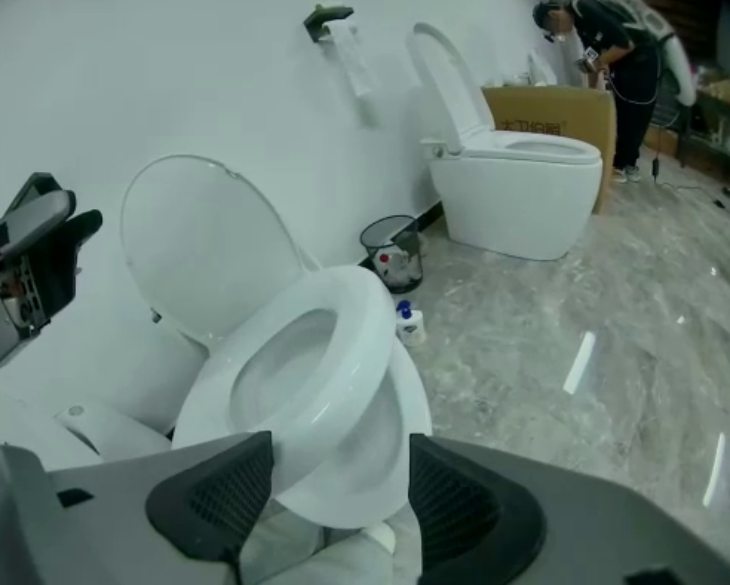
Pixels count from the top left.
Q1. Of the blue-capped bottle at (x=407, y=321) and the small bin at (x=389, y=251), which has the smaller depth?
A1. blue-capped bottle

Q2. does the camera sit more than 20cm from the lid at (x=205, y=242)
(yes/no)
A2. yes

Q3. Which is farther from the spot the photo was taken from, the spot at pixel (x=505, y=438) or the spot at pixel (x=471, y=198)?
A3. spot at pixel (x=471, y=198)

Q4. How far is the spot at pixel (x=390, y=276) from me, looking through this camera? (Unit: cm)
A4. 97.1

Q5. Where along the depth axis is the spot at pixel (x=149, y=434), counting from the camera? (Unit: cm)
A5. 50.3

